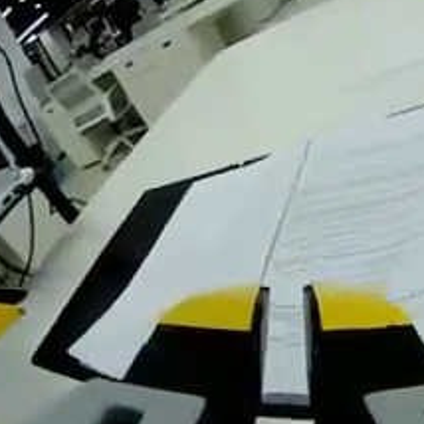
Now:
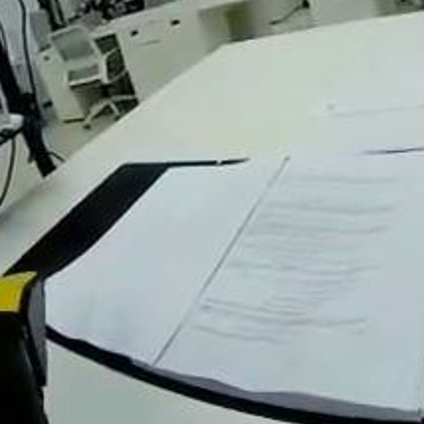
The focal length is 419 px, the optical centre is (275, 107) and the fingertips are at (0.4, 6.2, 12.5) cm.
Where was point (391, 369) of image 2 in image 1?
out of view
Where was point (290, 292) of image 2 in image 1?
[348, 278]
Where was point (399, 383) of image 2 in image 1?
out of view
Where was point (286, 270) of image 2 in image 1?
[338, 256]
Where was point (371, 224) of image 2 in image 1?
[415, 186]
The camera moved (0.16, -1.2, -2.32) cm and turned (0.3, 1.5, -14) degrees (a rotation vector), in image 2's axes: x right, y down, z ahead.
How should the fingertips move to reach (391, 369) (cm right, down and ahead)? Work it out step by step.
Same point in image 1: out of view, so can't triangulate
Depth by eye ≈ 20.7 cm
Right of the camera ≈ 6.9 cm
Down from the camera ≈ 15.6 cm
Offset = (right, down, depth) - fingertips = (6.9, 15.6, 20.7) - (0.4, 6.2, 12.5) = (6.5, 9.4, 8.2) cm
Would the fingertips close on that exact spot? no
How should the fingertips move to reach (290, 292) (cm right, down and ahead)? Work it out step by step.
Same point in image 1: (348, 278)
Lens distortion: too large to triangulate
Depth by eye ≈ 29.4 cm
Right of the camera ≈ 1.1 cm
Down from the camera ≈ 14.0 cm
Offset = (right, down, depth) - fingertips = (1.1, 14.0, 29.4) - (0.4, 6.2, 12.5) = (0.7, 7.8, 16.9) cm
Would the fingertips close on that exact spot? no
